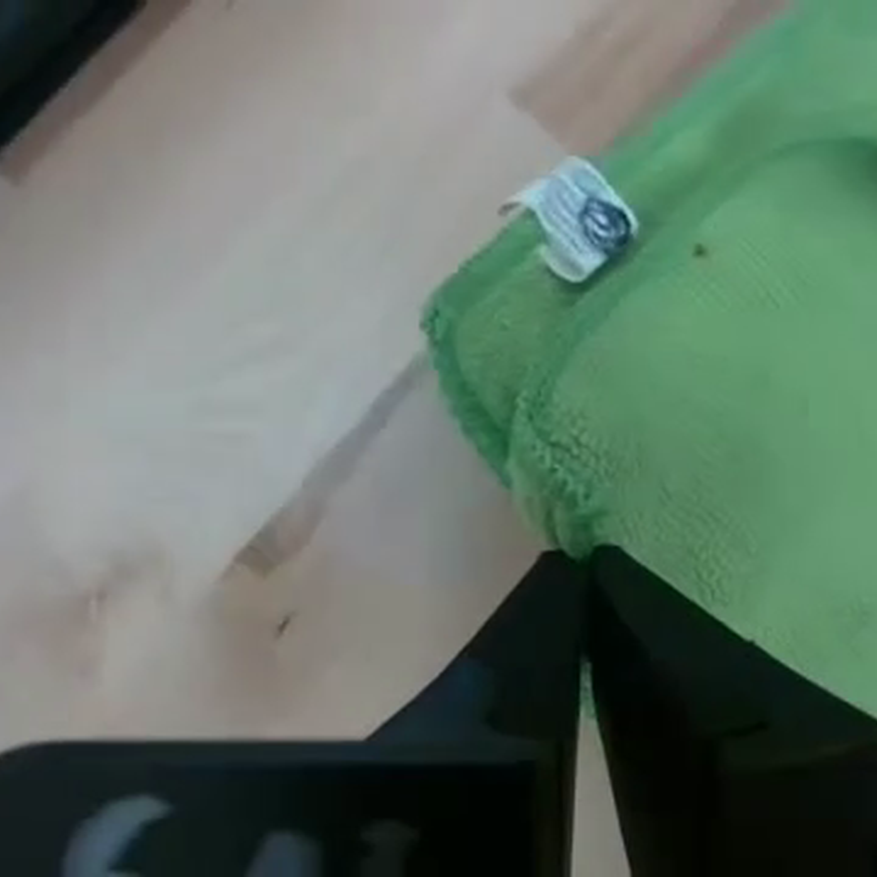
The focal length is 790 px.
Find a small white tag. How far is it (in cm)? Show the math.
Position in the image: (576, 220)
Edge pixels: (544, 242), (615, 190)
Apparent span = √((615 − 544)² + (242 − 190)²) = 88 px
Physical span ≈ 1.7 cm
Depth = focal length × physical span / apparent span = 790 × 1.7 / 88 = 15.3 cm
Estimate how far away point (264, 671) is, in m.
0.162
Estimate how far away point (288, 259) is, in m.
0.167
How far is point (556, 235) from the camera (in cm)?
14.2
